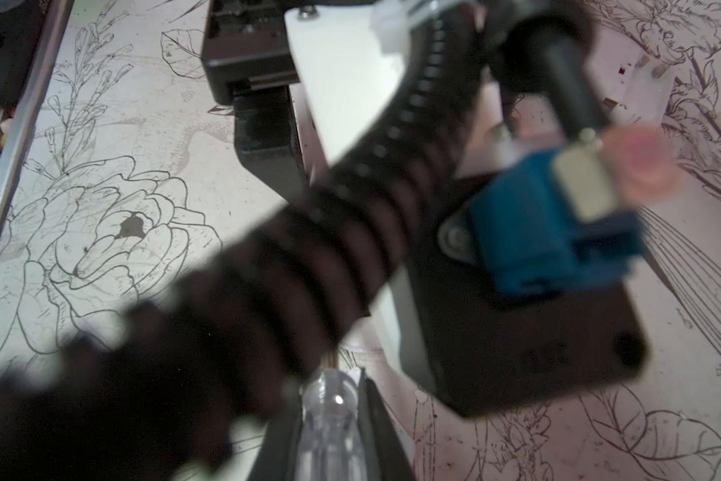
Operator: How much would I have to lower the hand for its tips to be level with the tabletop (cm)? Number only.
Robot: 6.8
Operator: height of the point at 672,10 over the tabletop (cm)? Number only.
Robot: 0.0
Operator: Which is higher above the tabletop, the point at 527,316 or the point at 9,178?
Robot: point at 527,316
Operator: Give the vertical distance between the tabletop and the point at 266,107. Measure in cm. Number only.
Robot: 7.7
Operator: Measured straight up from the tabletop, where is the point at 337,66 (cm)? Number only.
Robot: 11.2
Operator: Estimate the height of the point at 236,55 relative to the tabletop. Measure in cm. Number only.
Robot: 10.4
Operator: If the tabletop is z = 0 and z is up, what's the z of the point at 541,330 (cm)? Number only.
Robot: 12.6
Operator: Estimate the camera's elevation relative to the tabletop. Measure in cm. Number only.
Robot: 17.5
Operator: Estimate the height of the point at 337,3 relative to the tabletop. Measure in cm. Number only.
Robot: 11.2
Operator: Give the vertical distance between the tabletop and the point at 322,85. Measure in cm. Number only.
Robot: 11.2
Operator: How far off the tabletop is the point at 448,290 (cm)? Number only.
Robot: 12.7
